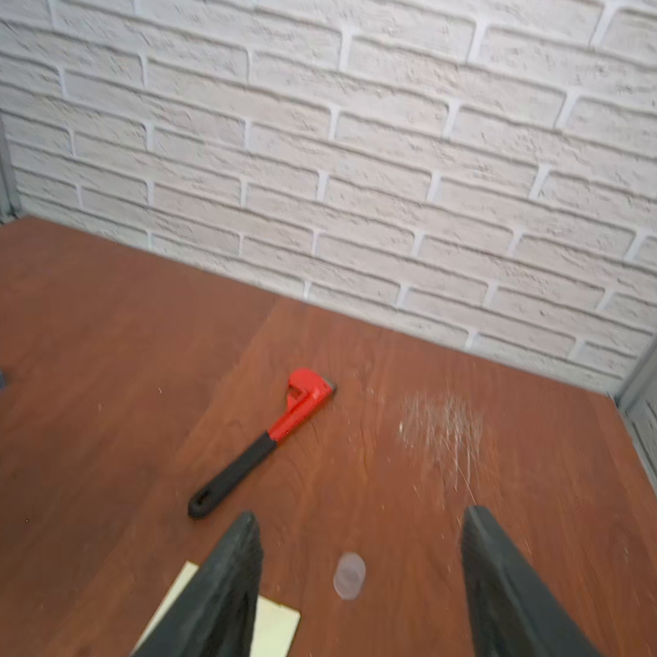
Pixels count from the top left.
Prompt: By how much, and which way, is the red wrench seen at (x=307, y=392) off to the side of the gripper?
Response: I'd say 2.5 in to the left.

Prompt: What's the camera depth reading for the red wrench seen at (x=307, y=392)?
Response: Roughly 20.5 in from the viewpoint.

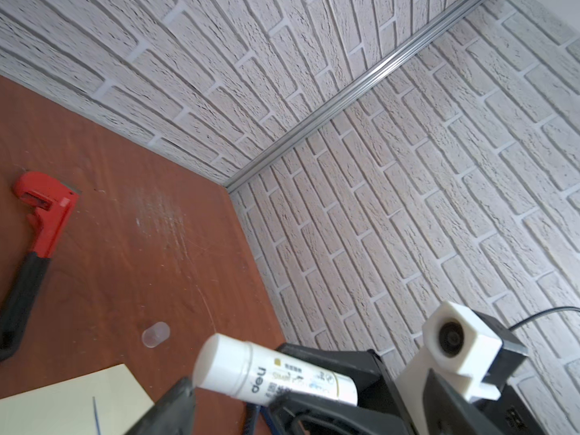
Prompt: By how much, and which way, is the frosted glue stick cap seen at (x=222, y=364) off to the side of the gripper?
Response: I'd say 1.6 in to the left.

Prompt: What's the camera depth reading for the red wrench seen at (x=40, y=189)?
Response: Roughly 13.2 in from the viewpoint.

